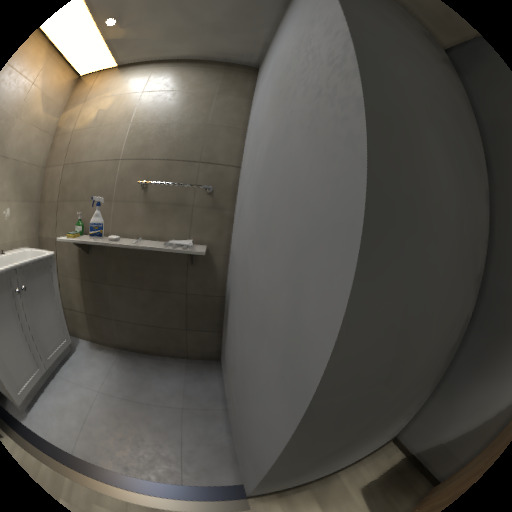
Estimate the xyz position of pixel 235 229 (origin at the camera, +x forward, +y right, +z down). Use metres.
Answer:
(1.110, -0.121, -0.156)

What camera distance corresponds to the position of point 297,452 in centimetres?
24.3

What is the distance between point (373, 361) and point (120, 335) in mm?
1674

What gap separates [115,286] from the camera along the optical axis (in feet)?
3.669

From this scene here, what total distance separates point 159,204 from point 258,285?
0.969 m

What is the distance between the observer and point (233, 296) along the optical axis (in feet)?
3.121

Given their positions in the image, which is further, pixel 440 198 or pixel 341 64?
pixel 440 198

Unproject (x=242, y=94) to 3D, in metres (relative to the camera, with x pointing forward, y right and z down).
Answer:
(1.070, -0.102, -1.219)

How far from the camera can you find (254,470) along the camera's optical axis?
1.086 ft

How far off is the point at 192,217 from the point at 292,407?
1.162 metres

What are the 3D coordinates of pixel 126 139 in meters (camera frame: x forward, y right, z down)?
(0.951, -0.920, -0.828)

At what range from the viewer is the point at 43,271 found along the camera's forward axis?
671 millimetres

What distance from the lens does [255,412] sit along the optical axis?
1.349ft

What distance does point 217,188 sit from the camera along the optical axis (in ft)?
3.864

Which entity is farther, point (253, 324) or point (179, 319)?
point (179, 319)

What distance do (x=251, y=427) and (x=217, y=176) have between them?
131.5 cm

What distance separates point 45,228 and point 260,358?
1883mm

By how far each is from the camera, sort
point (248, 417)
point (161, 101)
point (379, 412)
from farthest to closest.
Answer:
point (161, 101) → point (248, 417) → point (379, 412)

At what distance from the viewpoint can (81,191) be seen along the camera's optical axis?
3.046 ft

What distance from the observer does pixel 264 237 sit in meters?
0.498

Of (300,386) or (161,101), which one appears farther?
(161,101)

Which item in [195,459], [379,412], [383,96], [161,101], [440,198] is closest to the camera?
[383,96]

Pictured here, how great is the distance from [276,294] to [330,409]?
244 mm
